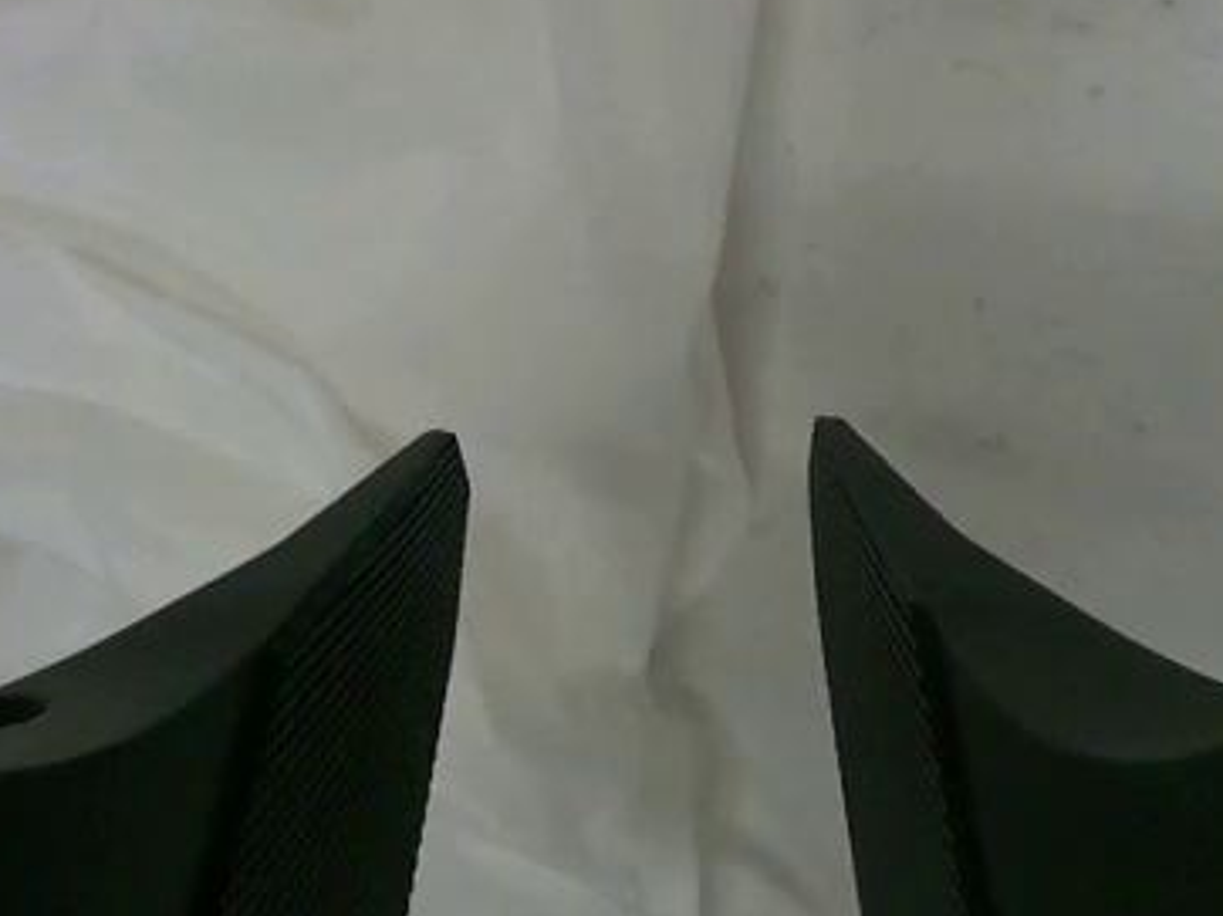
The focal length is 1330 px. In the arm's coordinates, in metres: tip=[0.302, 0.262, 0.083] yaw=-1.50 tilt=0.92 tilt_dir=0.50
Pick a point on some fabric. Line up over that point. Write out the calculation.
Fabric: at (271, 207)
Spot straight below the gripper: (841, 384)
Offset right in the picture: about -0.113 m
Offset up in the picture: about 0.028 m
Picture right, in the arm's axes = (cos(yaw), sin(yaw)) = (cos(-1.50), sin(-1.50)) = (0.071, -0.997)
Picture up, in the arm's axes = (-sin(yaw), cos(yaw)) = (0.997, 0.071)
Move = offset right * picture right + offset up * picture up = -0.113 * (0.071, -0.997) + 0.028 * (0.997, 0.071) = (0.020, 0.115) m
Goal = tip + move = (0.302, 0.262) + (0.020, 0.115) = (0.322, 0.377) m
Distance to move = sqrt(0.020^2 + 0.115^2) = 0.117 m
Lined up to begin with (within 0.02 m)? 0.117 >= 0.02, so no
